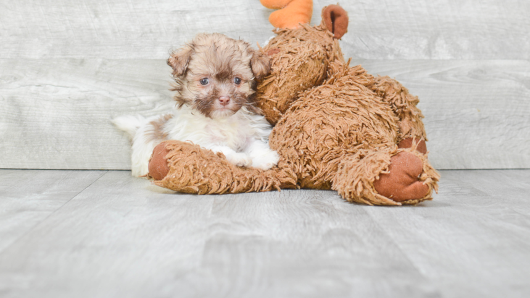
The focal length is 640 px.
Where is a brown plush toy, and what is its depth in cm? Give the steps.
Position in the image: (316, 119)
Endpoints: (161, 144), (422, 131)
Size in the image = √((422 - 161)² + (144 - 131)²) = 261 px
Physical size ≈ 32.4 cm
Depth = focal length × physical size / size in the image = 640 × 32.4 / 261 = 79.4 cm
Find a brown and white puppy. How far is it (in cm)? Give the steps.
Position in the image: (210, 105)
Endpoints: (131, 168), (268, 58)
Size in the image = √((268 - 131)² + (168 - 58)²) = 176 px
Physical size ≈ 22.2 cm
Depth = focal length × physical size / size in the image = 640 × 22.2 / 176 = 80.7 cm
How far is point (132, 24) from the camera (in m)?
0.965
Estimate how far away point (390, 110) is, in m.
0.807
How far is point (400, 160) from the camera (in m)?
0.708
